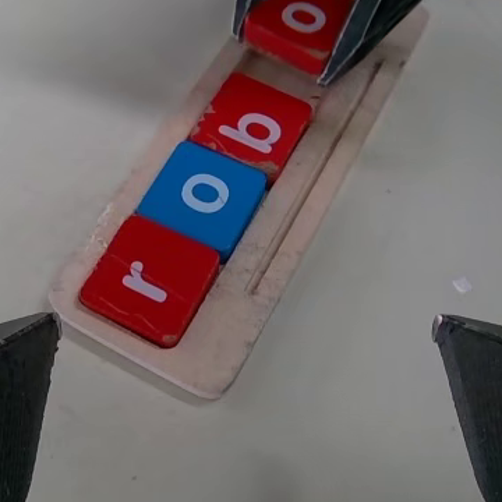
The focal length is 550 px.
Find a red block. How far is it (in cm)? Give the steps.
Position in the image: (149, 283)
Opposite edges: (103, 254), (200, 305)
Size in the image = √((200 − 103)² + (305 − 254)²) = 110 px
True size ≈ 3.1 cm
Depth = focal length × true size / size in the image = 550 × 3.1 / 110 = 15.5 cm
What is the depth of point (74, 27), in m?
0.202
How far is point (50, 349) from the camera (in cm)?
9.8
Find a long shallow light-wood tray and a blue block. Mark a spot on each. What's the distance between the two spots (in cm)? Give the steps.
Long shallow light-wood tray: at (205, 361), depth ≈ 15.2 cm
Blue block: at (205, 194), depth ≈ 16.6 cm
Offset across the image ≈ 4.9 cm
Depth offset = 16.6 − 15.2 = 1.4 cm
Total distance = √(offset across the image² + depth offset²) = √(4.9² + 1.4²) = 5.1 cm
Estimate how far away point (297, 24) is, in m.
0.180
